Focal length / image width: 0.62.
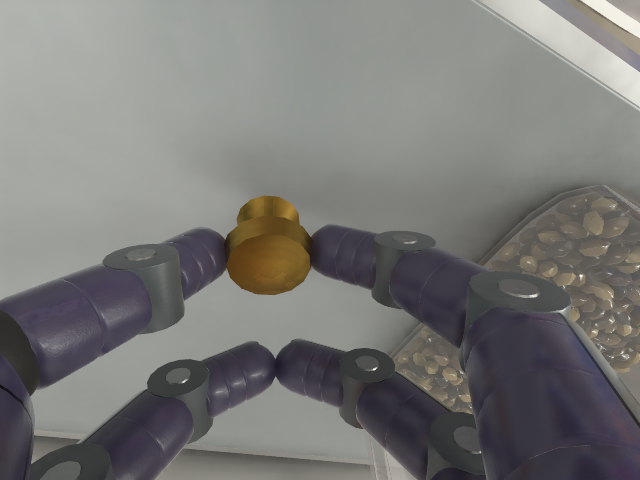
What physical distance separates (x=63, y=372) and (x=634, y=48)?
1516mm

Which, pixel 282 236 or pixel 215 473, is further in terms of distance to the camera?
pixel 215 473

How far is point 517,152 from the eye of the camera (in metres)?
0.198

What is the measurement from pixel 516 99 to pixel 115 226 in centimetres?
19.9

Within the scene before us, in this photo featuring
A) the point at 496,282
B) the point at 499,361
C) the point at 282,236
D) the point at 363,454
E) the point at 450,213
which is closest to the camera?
the point at 499,361

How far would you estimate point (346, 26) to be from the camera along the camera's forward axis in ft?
0.501

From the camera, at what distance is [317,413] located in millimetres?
347

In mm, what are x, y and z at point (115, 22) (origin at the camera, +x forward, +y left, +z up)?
(144, 73, 78)

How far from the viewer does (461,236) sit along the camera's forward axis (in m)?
0.230

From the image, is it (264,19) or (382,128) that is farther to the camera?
(382,128)

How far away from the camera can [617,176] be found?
0.703 ft

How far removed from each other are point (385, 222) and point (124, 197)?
0.431ft

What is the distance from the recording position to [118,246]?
8.19 inches

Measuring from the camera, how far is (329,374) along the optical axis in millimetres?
137

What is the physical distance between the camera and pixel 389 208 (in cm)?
21.1

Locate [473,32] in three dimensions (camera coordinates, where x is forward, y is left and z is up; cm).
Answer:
(15.9, -6.1, 8.2)

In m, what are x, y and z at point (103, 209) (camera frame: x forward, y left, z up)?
(0.193, 0.104, 0.015)

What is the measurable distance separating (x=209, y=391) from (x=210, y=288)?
11.0 cm

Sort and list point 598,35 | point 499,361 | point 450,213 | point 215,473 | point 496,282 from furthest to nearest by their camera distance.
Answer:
point 215,473
point 450,213
point 598,35
point 496,282
point 499,361

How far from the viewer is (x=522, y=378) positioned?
0.062m

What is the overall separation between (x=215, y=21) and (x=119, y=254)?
93 millimetres

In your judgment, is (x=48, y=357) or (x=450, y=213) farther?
(x=450, y=213)

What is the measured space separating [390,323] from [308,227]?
0.105m
